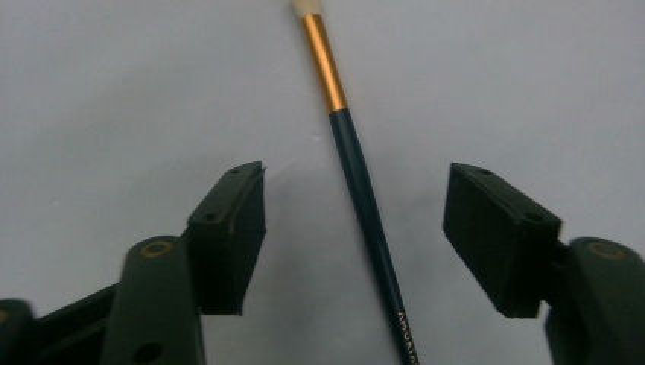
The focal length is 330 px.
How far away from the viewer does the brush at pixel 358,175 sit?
around 0.11 metres

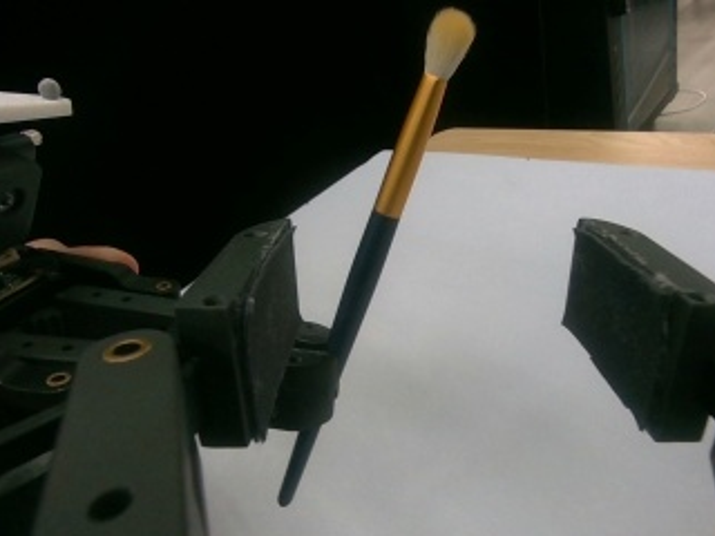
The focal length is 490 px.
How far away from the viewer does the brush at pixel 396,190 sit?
around 0.12 metres

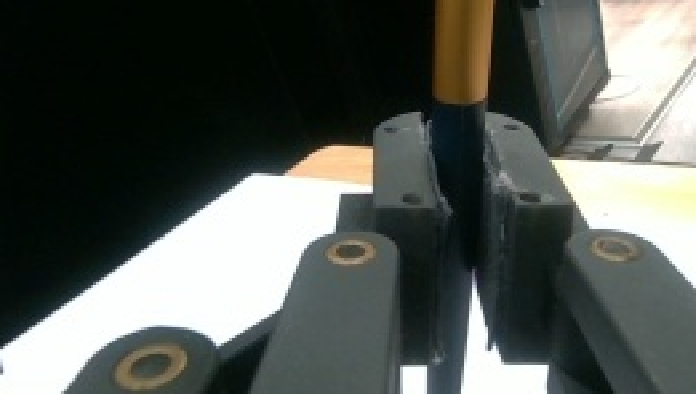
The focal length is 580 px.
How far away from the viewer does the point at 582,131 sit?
around 1.90 metres

